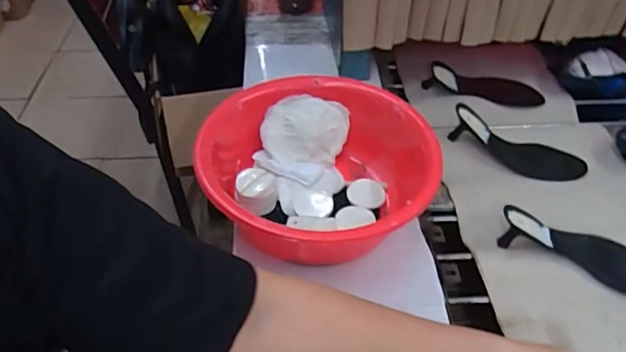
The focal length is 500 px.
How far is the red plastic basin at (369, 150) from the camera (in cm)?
61.7
